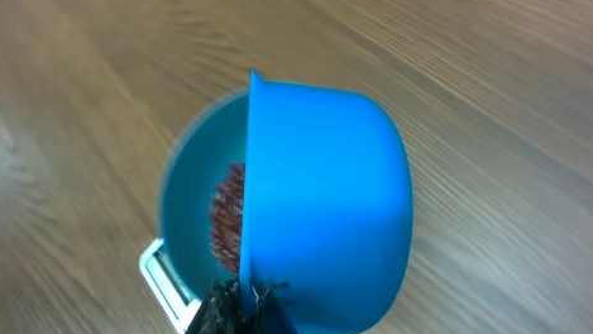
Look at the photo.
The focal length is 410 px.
Operator: Identify whether the blue scoop is left or right of the gripper in the image.
Robot: right
Operator: How much more must the gripper move forward for its fingers to be level with the blue scoop?
Robot: 30 mm
Operator: Vertically, in the tool's frame, how far is it from the tool tip's line to the blue scoop?
Robot: up by 31 mm
